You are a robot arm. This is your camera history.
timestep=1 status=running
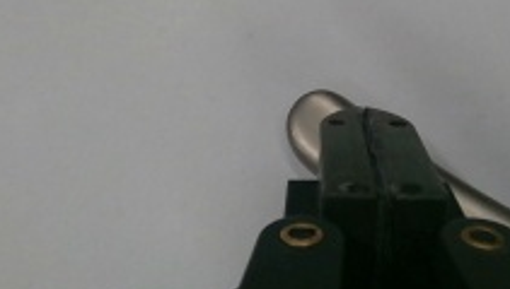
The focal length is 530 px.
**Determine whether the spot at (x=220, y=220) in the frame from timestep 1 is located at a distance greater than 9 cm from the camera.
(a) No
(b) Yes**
(b)

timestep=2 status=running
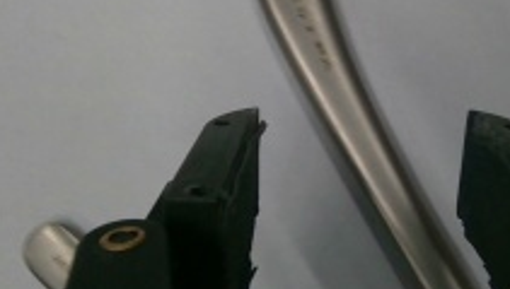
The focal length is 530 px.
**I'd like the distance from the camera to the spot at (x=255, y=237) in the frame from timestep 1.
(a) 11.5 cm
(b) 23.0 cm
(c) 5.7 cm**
(a)

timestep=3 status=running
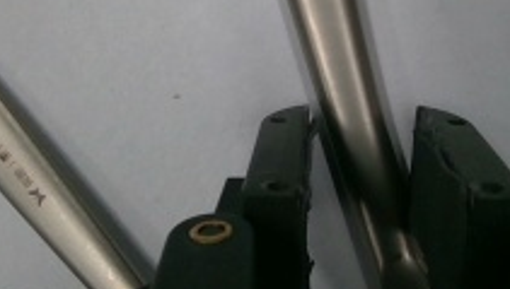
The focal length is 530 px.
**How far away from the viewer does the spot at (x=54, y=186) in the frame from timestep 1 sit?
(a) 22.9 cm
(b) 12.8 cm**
(b)

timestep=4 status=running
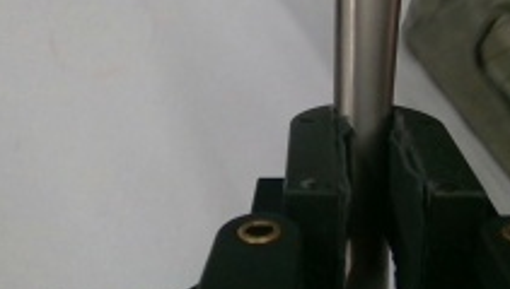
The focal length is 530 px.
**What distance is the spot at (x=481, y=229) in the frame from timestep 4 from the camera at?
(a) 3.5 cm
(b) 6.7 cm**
(b)

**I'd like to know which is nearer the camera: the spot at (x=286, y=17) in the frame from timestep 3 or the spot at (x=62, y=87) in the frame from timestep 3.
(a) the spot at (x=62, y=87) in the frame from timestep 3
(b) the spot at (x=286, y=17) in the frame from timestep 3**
(b)

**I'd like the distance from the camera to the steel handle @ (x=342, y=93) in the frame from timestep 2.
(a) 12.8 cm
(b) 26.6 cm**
(a)

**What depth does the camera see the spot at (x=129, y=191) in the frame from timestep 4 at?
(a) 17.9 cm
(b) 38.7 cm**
(a)

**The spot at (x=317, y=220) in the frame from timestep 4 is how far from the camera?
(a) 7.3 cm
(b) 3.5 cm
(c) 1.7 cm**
(a)

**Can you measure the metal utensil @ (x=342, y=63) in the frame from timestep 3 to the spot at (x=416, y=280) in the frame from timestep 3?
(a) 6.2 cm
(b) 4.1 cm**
(b)

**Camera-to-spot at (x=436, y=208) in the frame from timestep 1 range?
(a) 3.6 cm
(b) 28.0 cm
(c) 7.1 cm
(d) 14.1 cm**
(c)

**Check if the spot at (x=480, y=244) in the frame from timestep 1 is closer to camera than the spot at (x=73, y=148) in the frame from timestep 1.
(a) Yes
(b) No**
(a)

